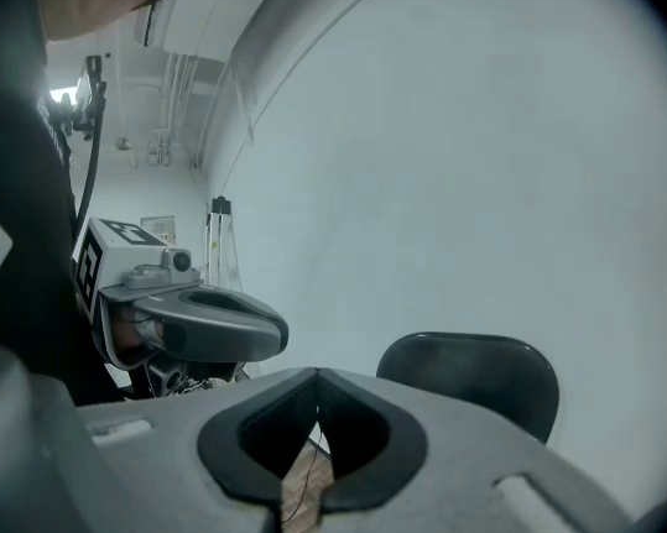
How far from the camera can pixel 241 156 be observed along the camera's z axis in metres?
1.20

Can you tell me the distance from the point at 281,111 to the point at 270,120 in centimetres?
12.9

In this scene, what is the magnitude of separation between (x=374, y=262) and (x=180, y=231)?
274.3cm

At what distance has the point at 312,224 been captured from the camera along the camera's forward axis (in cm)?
70.5

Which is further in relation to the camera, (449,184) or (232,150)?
(232,150)

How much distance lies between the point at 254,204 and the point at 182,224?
1881 millimetres

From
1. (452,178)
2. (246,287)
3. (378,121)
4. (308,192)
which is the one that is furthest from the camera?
(246,287)

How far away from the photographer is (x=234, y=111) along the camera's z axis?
4.226ft

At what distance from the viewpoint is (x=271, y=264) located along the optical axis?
99.1 centimetres

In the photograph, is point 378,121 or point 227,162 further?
point 227,162

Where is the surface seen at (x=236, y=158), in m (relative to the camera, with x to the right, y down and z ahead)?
(-0.767, -0.885, 1.285)

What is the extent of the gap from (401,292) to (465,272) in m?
0.17

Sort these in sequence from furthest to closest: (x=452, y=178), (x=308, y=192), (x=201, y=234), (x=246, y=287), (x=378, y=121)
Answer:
(x=201, y=234), (x=246, y=287), (x=308, y=192), (x=378, y=121), (x=452, y=178)

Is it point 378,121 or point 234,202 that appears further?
point 234,202

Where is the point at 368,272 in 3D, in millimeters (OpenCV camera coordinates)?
(103, 18, 547)

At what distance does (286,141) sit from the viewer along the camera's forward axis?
0.77 meters

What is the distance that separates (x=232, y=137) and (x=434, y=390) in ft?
6.83

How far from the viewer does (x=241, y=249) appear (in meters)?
1.34

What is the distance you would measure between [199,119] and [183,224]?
139.3 cm

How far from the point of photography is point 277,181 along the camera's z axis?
85.9 centimetres

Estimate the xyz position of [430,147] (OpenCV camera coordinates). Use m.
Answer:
(0.219, -0.267, 0.360)

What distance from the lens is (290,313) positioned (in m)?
0.91

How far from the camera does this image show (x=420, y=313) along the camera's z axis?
1.429 ft
